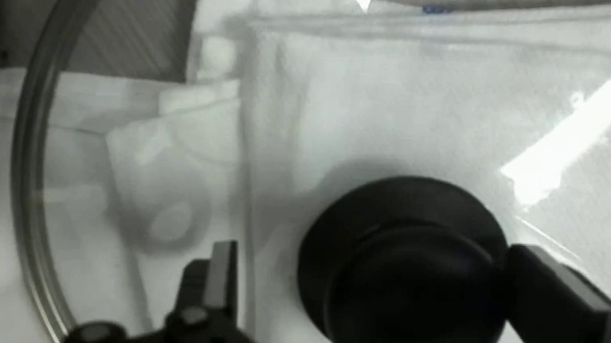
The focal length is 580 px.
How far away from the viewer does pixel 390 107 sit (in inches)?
7.44

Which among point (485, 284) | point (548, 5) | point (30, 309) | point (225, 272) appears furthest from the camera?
point (30, 309)

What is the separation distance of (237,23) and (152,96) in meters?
0.04

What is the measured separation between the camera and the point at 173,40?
7.33 inches

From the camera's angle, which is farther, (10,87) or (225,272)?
(10,87)

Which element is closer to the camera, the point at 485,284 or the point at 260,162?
the point at 485,284

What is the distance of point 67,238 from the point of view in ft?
0.68

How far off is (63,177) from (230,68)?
0.07 meters

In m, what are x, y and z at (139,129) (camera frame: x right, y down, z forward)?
(-0.056, -0.014, 0.193)

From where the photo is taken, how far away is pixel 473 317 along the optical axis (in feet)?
0.54

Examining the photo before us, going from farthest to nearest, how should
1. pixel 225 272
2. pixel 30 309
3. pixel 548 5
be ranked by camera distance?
pixel 30 309, pixel 548 5, pixel 225 272

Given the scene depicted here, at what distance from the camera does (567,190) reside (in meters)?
0.20

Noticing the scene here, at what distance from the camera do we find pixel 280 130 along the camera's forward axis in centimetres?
19.2

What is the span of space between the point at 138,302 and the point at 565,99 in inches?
6.33

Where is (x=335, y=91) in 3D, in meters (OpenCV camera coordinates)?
(0.009, -0.025, 0.188)

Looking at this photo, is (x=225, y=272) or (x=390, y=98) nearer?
(x=225, y=272)

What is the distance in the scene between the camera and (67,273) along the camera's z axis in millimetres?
210

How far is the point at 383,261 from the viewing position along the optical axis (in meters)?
0.17

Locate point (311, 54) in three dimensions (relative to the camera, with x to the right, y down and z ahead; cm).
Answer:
(0.2, -3.7, 18.6)

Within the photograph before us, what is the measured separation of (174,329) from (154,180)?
0.305 ft

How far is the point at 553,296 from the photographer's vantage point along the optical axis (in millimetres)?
143

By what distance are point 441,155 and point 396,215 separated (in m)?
0.03
